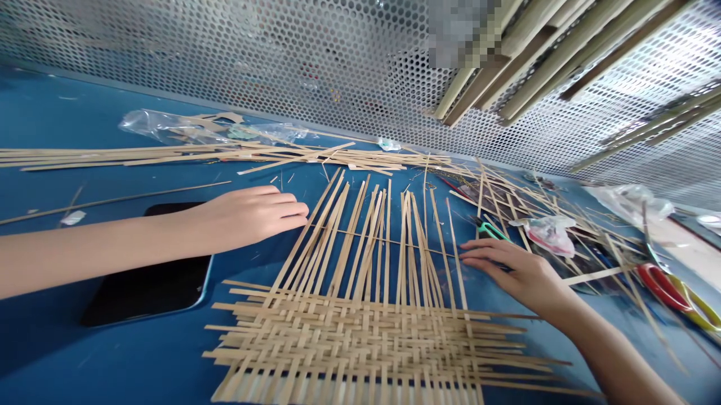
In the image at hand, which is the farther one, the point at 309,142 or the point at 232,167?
the point at 309,142

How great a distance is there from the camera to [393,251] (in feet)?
0.789

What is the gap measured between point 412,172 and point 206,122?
43.8 centimetres

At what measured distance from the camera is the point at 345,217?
0.868 feet

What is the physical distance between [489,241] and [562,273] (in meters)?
0.163

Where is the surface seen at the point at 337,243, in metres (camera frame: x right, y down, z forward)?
(-0.033, 0.072, 0.230)

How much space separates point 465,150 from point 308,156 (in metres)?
0.408

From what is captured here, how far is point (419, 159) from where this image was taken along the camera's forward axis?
0.431 metres

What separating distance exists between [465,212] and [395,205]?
139 mm

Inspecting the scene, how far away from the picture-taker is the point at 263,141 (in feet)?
1.136

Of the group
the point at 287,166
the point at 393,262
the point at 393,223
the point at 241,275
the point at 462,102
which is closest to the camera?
the point at 241,275

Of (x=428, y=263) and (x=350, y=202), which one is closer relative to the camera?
(x=428, y=263)

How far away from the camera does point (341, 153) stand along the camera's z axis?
1.210 ft

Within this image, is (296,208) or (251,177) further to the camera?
(251,177)

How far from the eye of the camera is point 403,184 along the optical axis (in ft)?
1.159

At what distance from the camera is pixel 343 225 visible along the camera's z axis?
25.3cm

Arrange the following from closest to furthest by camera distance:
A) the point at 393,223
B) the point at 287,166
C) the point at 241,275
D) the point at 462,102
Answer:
1. the point at 241,275
2. the point at 393,223
3. the point at 287,166
4. the point at 462,102

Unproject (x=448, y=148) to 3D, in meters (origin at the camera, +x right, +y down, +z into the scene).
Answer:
(0.227, -0.190, 0.472)

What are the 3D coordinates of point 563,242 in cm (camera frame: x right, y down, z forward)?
(35.0, 9.5, 31.0)

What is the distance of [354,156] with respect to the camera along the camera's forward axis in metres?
0.373

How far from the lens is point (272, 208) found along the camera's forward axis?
0.566ft

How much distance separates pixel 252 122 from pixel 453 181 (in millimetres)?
482

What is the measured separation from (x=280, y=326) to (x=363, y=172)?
30.6cm
